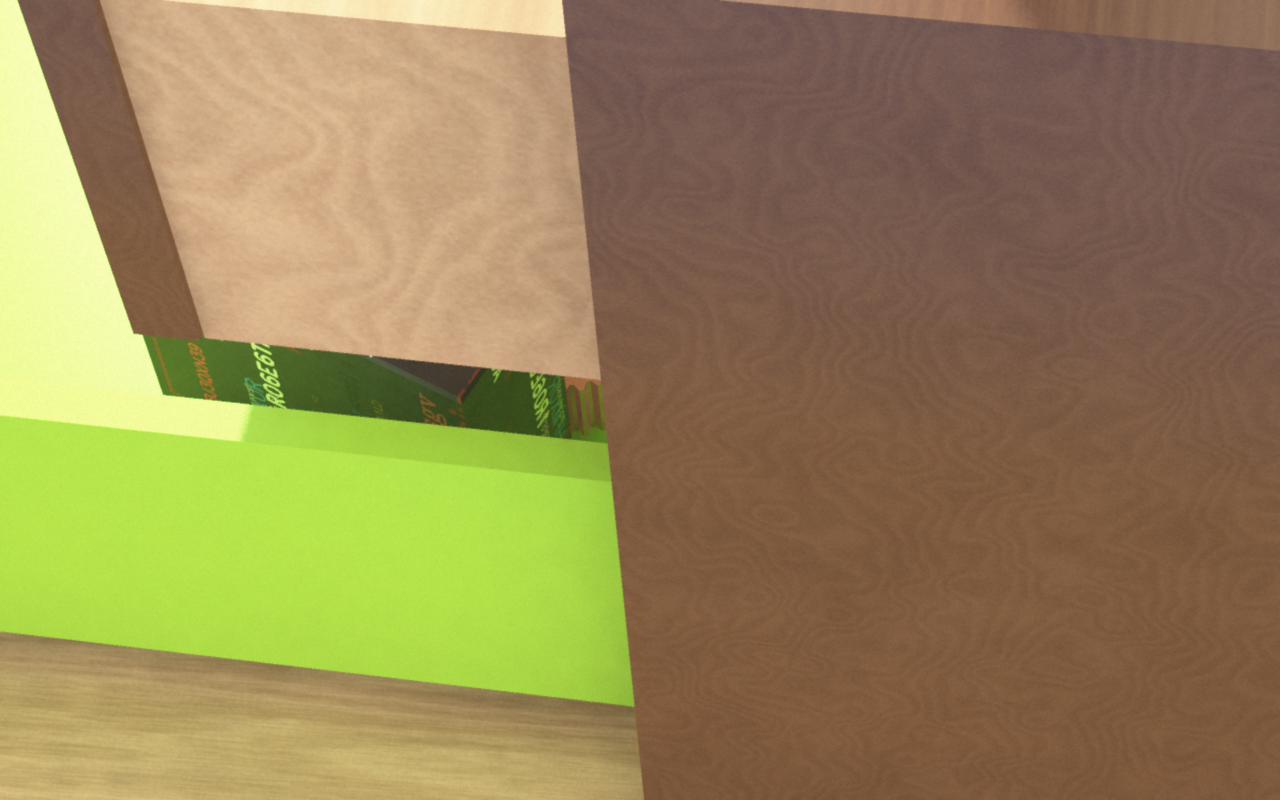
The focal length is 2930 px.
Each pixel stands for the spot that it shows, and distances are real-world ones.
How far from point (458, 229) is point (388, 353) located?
43mm

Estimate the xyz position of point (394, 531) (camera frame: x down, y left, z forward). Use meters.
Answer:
(0.025, 0.047, 0.562)

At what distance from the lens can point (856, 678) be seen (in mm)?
542

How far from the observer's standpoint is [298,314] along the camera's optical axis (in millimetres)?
500

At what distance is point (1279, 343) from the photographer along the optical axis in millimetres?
428

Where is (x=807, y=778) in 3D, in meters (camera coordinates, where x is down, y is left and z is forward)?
(0.075, -0.033, 0.583)

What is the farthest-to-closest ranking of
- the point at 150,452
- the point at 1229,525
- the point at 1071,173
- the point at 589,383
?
1. the point at 589,383
2. the point at 150,452
3. the point at 1229,525
4. the point at 1071,173

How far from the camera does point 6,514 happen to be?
0.58 metres

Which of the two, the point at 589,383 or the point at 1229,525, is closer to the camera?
the point at 1229,525

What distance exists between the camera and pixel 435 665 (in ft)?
2.00

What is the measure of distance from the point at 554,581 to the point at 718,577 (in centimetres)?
6.1

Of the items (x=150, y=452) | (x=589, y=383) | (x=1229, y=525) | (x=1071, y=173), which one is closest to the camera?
(x=1071, y=173)

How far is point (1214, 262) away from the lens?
1.358ft

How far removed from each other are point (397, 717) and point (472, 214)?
0.619 ft

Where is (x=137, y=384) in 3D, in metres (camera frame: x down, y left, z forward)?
(-0.003, 0.112, 0.656)

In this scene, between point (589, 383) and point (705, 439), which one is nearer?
point (705, 439)

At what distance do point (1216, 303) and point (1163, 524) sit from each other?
2.56 inches

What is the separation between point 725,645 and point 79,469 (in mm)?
129

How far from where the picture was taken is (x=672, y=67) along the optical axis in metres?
0.40

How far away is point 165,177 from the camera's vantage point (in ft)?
1.54

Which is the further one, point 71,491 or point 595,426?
point 595,426

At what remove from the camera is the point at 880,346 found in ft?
1.46

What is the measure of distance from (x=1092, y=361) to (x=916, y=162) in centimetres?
5.4
